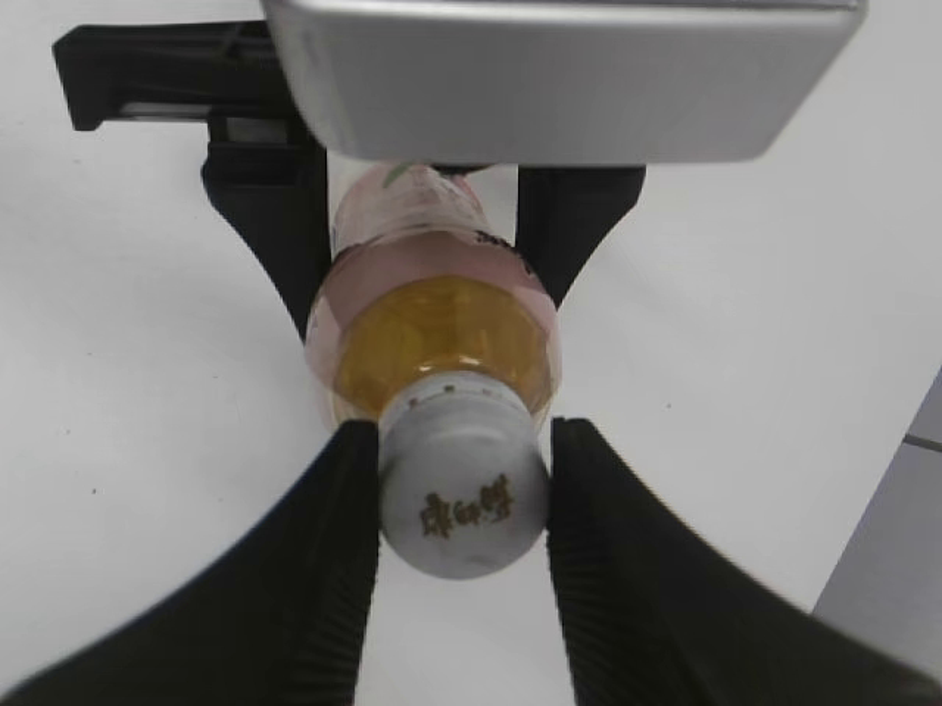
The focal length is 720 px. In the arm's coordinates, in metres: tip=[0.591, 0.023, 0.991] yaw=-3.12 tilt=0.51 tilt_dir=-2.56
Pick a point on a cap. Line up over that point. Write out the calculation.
Cap: pixel (464, 493)
Going straight down, the gripper lands at: (467, 478)
Offset right in the picture ≈ -0.004 m
Offset up in the picture ≈ 0.001 m
Picture right, in the arm's axes = (cos(yaw), sin(yaw)) = (cos(-3.12), sin(-3.12)) = (-1.000, -0.022)
Picture up, in the arm's axes = (-sin(yaw), cos(yaw)) = (0.022, -1.000)
Move = offset right × picture right + offset up × picture up = -0.004 × (-1.000, -0.022) + 0.001 × (0.022, -1.000) = (0.004, -0.001) m
Goal = tip + move = (0.591, 0.023) + (0.004, -0.001) = (0.595, 0.022) m
Distance to move = √(0.004² + (-0.001)²) = 0.004 m
Lined up before moving (within 0.02 m)? 0.004 < 0.02, so yes
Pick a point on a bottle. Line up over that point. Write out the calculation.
Bottle: pixel (434, 331)
Going straight down, the gripper lands at: (467, 478)
Offset right in the picture ≈ 0.001 m
Offset up in the picture ≈ 0.022 m
Picture right, in the arm's axes = (cos(yaw), sin(yaw)) = (cos(-3.12), sin(-3.12)) = (-1.000, -0.022)
Picture up, in the arm's axes = (-sin(yaw), cos(yaw)) = (0.022, -1.000)
Move = offset right × picture right + offset up × picture up = 0.001 × (-1.000, -0.022) + 0.022 × (0.022, -1.000) = (-0.001, -0.022) m
Goal = tip + move = (0.591, 0.023) + (-0.001, -0.022) = (0.590, 0.001) m
Distance to move = √((-0.001)² + (-0.022)²) = 0.022 m
Lined up before moving (within 0.02 m)? 0.022 ≥ 0.02, so no
